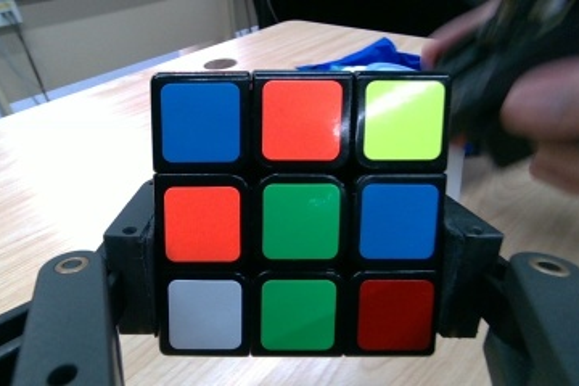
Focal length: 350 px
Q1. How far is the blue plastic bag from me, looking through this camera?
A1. 0.374 m.

